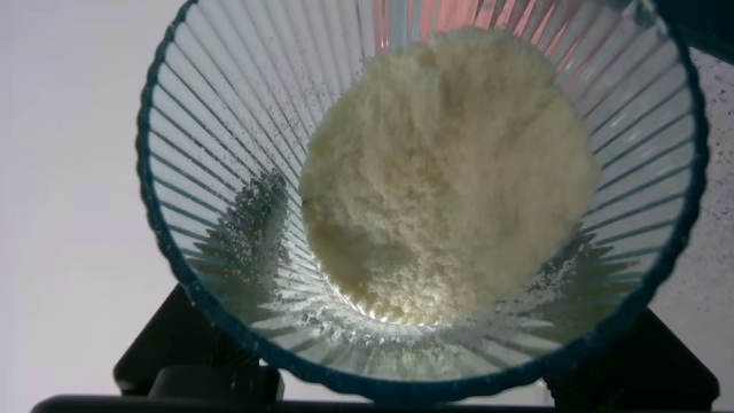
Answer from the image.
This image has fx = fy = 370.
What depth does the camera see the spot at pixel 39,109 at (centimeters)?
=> 31.7 centimeters
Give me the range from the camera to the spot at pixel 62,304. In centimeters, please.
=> 39.7 centimeters
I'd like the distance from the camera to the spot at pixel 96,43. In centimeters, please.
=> 29.2 centimeters
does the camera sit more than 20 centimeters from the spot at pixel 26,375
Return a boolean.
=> True
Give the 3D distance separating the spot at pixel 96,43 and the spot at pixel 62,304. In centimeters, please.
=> 28.2 centimeters
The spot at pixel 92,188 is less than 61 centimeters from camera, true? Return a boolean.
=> True
